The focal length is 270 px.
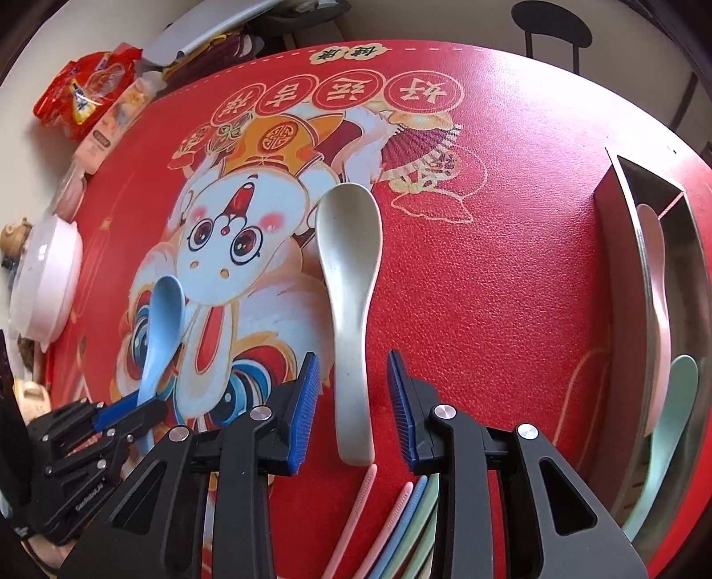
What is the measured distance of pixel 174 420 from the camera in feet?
0.501

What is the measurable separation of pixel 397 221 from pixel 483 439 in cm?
12.4

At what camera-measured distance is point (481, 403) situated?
11.6 centimetres

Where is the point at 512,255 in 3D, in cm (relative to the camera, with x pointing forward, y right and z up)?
(13.3, 8.9, 2.3)

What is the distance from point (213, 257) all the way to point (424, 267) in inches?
5.70

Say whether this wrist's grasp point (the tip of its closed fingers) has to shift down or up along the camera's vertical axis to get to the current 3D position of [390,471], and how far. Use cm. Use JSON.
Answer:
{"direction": "down", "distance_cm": 5.1}

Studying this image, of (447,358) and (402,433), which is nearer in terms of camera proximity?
(402,433)

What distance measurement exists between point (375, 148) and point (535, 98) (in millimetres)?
172

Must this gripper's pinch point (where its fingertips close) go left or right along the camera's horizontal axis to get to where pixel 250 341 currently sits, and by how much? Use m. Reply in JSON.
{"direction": "left", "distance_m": 0.061}

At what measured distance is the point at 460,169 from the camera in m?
0.155

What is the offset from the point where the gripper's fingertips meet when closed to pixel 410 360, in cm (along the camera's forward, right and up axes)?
(0.2, 2.8, 0.5)

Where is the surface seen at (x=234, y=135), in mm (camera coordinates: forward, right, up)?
(226, -118, 162)

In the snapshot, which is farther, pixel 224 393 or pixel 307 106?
pixel 307 106

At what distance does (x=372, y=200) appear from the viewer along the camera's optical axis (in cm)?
14.2

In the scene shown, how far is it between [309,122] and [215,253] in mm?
136

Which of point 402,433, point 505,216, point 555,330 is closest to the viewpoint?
point 402,433

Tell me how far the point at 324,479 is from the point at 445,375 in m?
0.084

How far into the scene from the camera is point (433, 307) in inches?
5.36

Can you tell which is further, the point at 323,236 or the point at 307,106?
the point at 307,106

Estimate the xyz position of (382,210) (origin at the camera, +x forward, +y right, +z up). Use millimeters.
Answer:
(159, 18, 51)

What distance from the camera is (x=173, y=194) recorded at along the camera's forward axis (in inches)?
8.83

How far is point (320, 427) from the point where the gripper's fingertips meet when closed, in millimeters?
36

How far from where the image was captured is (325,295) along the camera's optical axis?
0.152m

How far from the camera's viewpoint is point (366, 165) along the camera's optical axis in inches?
6.78

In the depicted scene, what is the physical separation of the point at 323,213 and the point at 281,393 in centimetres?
9.8

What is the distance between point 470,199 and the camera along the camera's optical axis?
0.148 meters

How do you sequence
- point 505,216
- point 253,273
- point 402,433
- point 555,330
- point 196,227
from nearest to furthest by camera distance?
point 402,433 → point 555,330 → point 505,216 → point 253,273 → point 196,227
